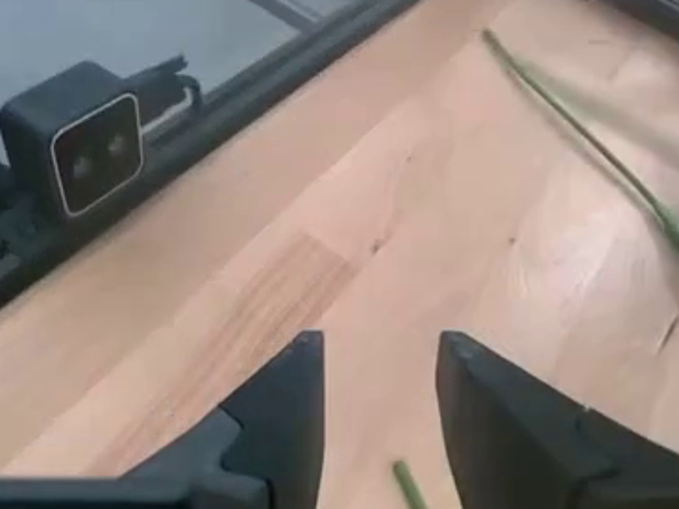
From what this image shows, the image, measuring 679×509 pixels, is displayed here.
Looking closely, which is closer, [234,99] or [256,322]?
[256,322]

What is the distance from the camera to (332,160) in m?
0.31

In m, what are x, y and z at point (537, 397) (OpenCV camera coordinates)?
(0.027, 0.019, 0.083)

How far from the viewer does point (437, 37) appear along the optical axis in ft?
1.34

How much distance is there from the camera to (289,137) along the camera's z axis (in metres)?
0.32

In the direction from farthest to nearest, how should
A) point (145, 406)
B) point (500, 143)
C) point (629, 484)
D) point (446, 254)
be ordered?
point (500, 143) > point (446, 254) > point (145, 406) > point (629, 484)

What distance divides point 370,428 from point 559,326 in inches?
4.31

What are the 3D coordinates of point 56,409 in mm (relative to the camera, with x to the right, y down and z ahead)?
(-98, 54, 204)

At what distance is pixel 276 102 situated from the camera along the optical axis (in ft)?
1.11

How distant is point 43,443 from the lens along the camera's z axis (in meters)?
0.20

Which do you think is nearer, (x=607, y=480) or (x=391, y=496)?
(x=607, y=480)

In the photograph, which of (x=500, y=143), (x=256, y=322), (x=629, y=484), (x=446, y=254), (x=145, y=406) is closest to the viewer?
(x=629, y=484)

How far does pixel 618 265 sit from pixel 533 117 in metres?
0.11

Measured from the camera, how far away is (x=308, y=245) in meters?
0.28

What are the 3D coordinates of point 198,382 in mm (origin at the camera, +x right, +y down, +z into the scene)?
(-53, 48, 224)

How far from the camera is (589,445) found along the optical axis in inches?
2.74

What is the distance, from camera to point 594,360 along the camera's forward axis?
276 mm

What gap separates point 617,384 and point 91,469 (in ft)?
0.72

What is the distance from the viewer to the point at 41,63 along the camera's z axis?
140.8cm

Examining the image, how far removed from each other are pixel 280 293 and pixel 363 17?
0.22m

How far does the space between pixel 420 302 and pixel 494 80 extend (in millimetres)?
192

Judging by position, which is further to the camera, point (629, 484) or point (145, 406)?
point (145, 406)

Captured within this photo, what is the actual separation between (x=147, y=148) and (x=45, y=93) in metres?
0.07
